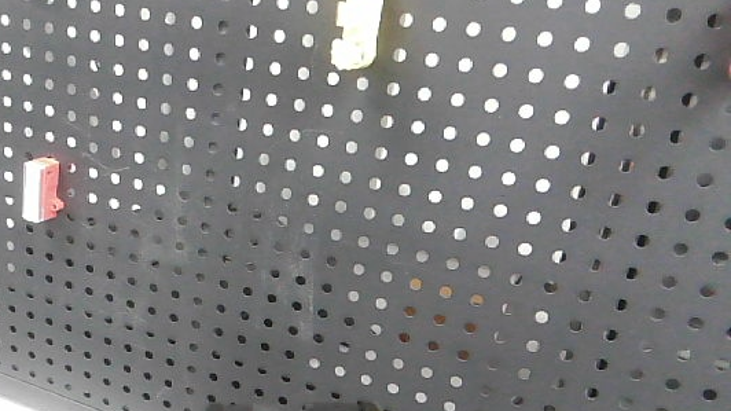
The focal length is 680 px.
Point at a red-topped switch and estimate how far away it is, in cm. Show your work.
Location: (41, 204)
Opposite edges: (43, 157), (43, 220)
Apparent span = 220 − 157 = 63 px
Actual span ≈ 3.9 cm
Distance from the camera = focal length × actual span / apparent span = 680 × 3.9 / 63 = 42.1 cm
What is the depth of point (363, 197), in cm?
35.4
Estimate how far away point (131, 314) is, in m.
0.436
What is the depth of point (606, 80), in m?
0.295
